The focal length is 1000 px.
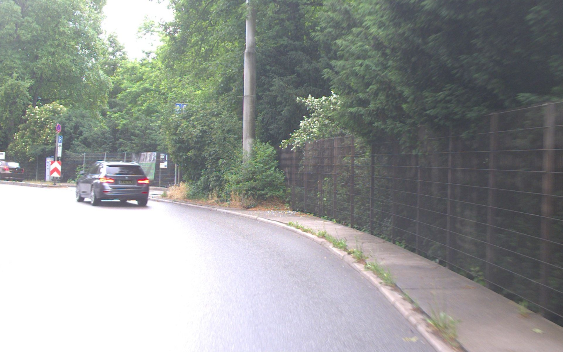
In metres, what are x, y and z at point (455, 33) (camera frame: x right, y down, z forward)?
(1.90, -1.49, 10.87)

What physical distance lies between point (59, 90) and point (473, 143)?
226 feet

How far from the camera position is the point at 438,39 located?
11.6 meters

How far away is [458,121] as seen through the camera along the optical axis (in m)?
12.4

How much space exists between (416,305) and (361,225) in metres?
10.6

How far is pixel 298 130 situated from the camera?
30.8 meters

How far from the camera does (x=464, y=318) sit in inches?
352

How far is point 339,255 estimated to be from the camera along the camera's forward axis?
1611 cm

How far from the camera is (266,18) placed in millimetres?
33519

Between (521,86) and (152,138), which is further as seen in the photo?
(152,138)

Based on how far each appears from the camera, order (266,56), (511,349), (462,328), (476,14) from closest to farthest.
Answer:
(511,349)
(462,328)
(476,14)
(266,56)

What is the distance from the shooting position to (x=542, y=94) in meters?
11.0

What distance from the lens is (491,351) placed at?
7574 millimetres

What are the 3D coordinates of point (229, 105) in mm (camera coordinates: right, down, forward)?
(-1730, -2305, 34833)

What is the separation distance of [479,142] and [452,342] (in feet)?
15.0

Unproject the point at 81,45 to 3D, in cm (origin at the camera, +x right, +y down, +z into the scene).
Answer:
(-1401, -892, 7092)

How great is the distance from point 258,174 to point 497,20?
804 inches

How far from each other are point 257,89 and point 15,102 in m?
41.4

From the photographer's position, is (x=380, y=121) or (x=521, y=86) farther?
(x=380, y=121)

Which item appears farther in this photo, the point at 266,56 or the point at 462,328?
the point at 266,56

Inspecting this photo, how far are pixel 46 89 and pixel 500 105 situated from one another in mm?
65567

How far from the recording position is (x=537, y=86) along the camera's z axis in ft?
35.9

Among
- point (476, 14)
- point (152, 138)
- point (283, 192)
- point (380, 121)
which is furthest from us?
point (152, 138)
